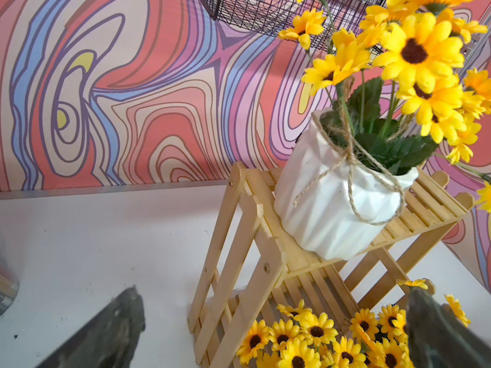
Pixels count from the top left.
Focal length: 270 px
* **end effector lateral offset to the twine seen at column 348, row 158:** 1.9 in right
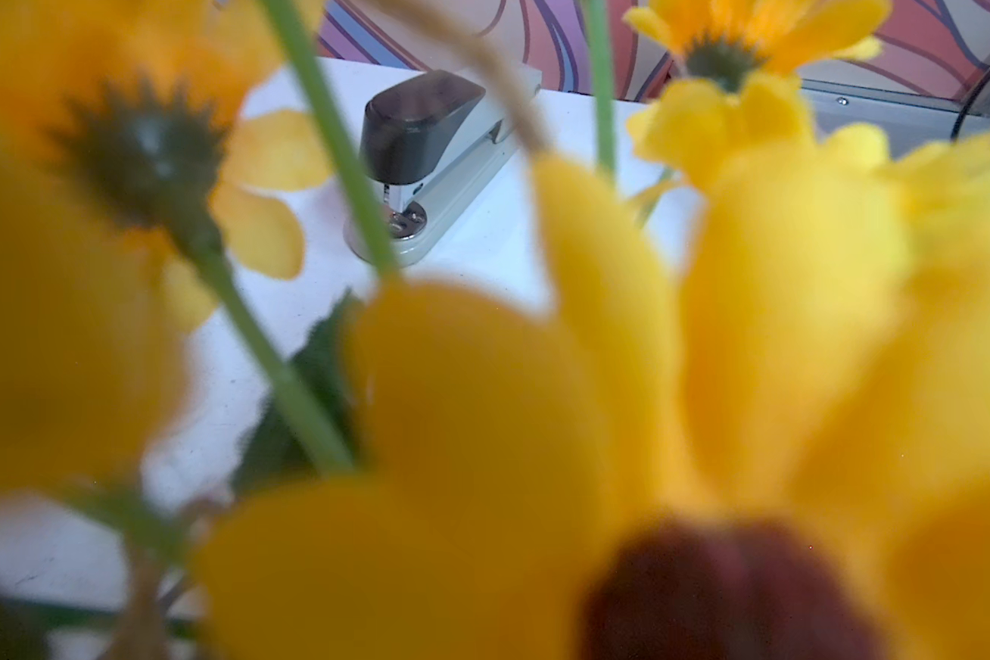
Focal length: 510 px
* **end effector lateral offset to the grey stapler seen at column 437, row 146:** 0.6 in left
